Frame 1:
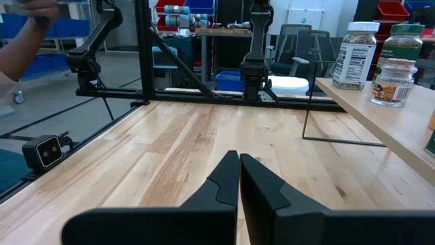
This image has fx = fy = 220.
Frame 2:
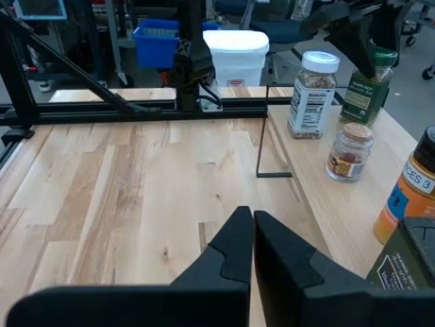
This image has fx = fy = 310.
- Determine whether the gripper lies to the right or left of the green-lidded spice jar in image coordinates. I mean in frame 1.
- Left.
